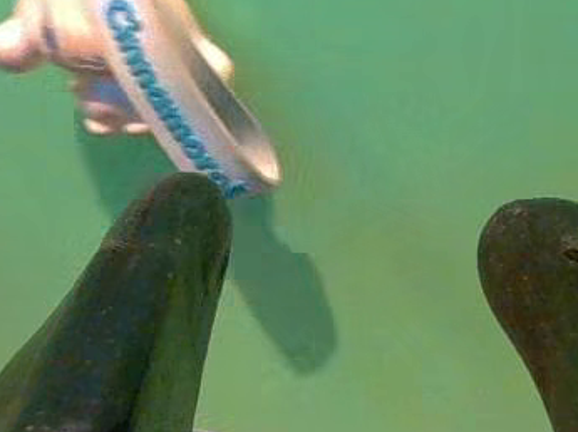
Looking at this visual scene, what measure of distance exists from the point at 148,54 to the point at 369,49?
0.05m

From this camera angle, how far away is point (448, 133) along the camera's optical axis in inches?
6.26

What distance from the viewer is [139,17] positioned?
12.4 centimetres

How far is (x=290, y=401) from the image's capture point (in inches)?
10.40

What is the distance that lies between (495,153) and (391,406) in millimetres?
120

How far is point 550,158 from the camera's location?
0.15m

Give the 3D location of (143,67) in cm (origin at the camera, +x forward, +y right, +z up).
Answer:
(12.8, -2.8, 2.8)

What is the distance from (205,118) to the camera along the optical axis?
0.448 feet

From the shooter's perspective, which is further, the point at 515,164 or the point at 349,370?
the point at 349,370

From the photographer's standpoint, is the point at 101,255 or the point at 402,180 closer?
the point at 101,255

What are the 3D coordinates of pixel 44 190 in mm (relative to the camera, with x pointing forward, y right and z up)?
(222, -79, 9)

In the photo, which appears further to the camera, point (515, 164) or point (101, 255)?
point (515, 164)

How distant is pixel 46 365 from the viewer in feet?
0.21

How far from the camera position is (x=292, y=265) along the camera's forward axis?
20.9 centimetres

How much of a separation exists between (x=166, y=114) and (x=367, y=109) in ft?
0.17

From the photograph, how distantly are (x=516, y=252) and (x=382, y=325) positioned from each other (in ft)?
0.42

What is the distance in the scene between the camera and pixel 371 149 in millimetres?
170

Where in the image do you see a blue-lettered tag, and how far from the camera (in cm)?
(168, 99), 13.2 cm
